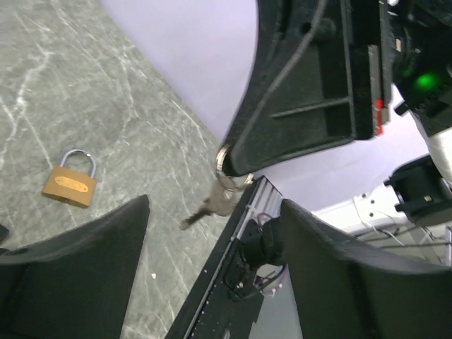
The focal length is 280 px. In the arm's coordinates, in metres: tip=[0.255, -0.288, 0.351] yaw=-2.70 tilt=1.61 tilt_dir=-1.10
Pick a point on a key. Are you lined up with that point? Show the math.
Key: at (220, 203)
Where the gripper would land if lowered vertically: (214, 204)
Error right in the picture ≈ -0.007 m (as if seen from straight overhead; perspective puts the point's pixel right of the landing spot)
Error up in the picture ≈ -0.011 m
Picture right, in the arm's axes = (cos(yaw), sin(yaw)) = (cos(-2.70), sin(-2.70)) = (-0.904, -0.427)
Picture up, in the arm's axes = (-sin(yaw), cos(yaw)) = (0.427, -0.904)
Move = error right * picture right + error up * picture up = -0.007 * (-0.904, -0.427) + (-0.011) * (0.427, -0.904) = (0.002, 0.013) m
Goal = tip + move = (0.255, -0.288) + (0.002, 0.013) = (0.257, -0.275) m
Distance to move = sqrt(0.002^2 + 0.013^2) = 0.013 m
Lined up (within 0.02 m)? 0.013 < 0.02, so yes
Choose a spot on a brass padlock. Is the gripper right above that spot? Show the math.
Brass padlock: at (69, 186)
Where the gripper would land if lowered vertically: (214, 204)
Error right in the picture ≈ -0.045 m
Error up in the picture ≈ 0.176 m
Picture right, in the arm's axes = (cos(yaw), sin(yaw)) = (cos(-2.70), sin(-2.70)) = (-0.904, -0.427)
Picture up, in the arm's axes = (-sin(yaw), cos(yaw)) = (0.427, -0.904)
Move = error right * picture right + error up * picture up = -0.045 * (-0.904, -0.427) + 0.176 * (0.427, -0.904) = (0.116, -0.140) m
Goal = tip + move = (0.255, -0.288) + (0.116, -0.140) = (0.371, -0.428) m
Distance to move = sqrt(0.116^2 + (-0.140)^2) = 0.182 m
Lined up (within 0.02 m)? 0.182 >= 0.02, so no
